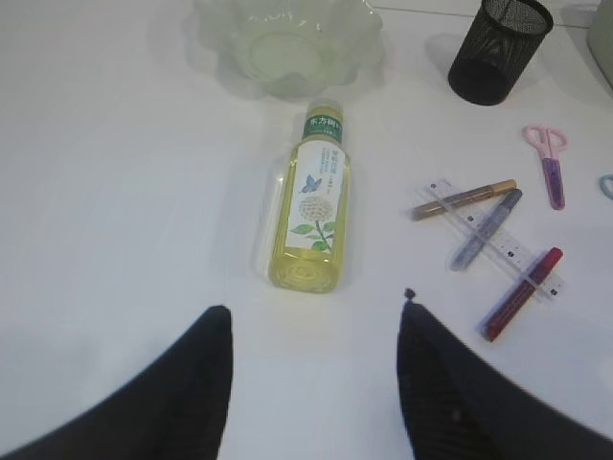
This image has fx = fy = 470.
### camera to the spot at pixel (280, 276) distance pls
Report lengths in inches.
Close to 15.6 inches.

### Which is the far one, the spot at pixel (523, 96) or the spot at pixel (291, 235)?
I think the spot at pixel (523, 96).

### Report the depth value at the spot at pixel (23, 194). Report lengths in inches.
Close to 17.0 inches.

### So how far away from us is the spot at pixel (74, 383) in this picture? Report lengths in inches.
Its depth is about 13.8 inches.

### How far is it from the spot at pixel (280, 276) over to the spot at pixel (571, 315)? Report lengths in inches.
Approximately 10.9 inches.

### Compute the depth of the spot at pixel (562, 379) in camera coordinates. Report lengths in inches.
It's roughly 16.1 inches from the lens.

### For the log: distance between the spot at pixel (562, 379) and the spot at pixel (23, 194)? Report lengths in inches.
19.8 inches

